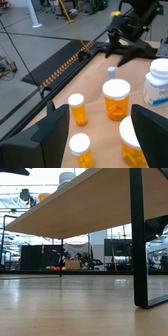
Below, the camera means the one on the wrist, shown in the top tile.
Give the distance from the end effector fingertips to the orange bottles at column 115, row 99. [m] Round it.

approx 0.13 metres

